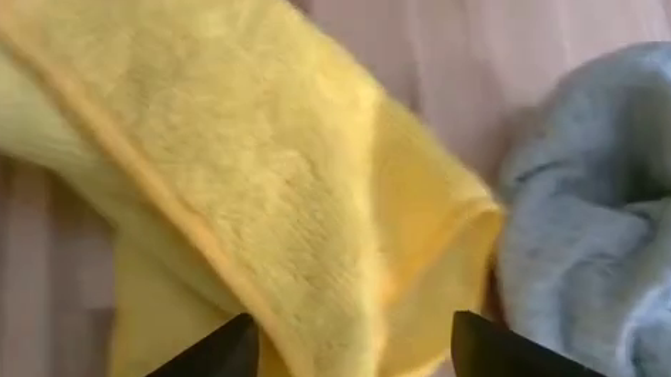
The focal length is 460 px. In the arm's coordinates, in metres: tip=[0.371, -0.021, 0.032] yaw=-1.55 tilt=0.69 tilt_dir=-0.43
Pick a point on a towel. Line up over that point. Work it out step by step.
Towel: pixel (323, 280)
Where the gripper would land: (337, 336)
Gap right in the picture ≈ -0.004 m
Gap up in the picture ≈ 0.014 m
Picture right, in the arm's axes = (cos(yaw), sin(yaw)) = (cos(-1.55), sin(-1.55)) = (0.021, -1.000)
Picture up, in the arm's axes = (-sin(yaw), cos(yaw)) = (1.000, 0.021)
Move = gap right × picture right + gap up × picture up = -0.004 × (0.021, -1.000) + 0.014 × (1.000, 0.021) = (0.014, 0.004) m
New position = tip + move = (0.371, -0.021) + (0.014, 0.004) = (0.385, -0.017) m
Distance to move = √(0.014² + 0.004²) = 0.015 m
Lined up before moving (within 0.02 m)? 0.015 < 0.02, so yes
